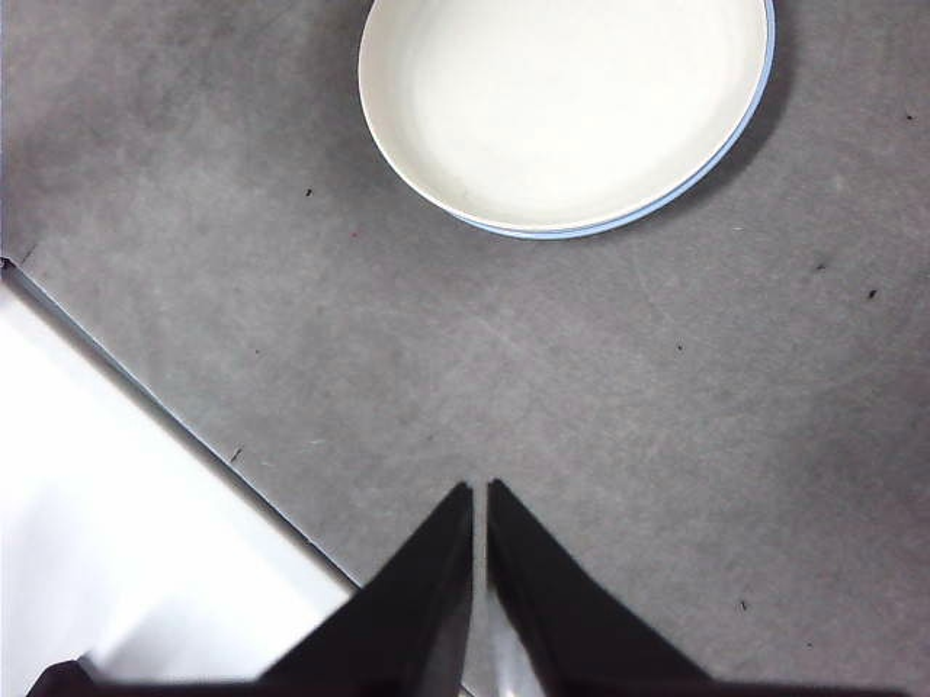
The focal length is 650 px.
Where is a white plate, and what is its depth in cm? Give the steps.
Pixel: (541, 116)
Opposite edges: (366, 119), (747, 119)
Apparent size = 747 - 366 = 381 px
Actual size ≈ 18.7 cm
Depth = focal length · actual size / apparent size = 650 · 18.7 / 381 = 31.9 cm
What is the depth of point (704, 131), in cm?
31.9
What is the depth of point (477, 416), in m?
0.332
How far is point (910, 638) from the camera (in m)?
0.263
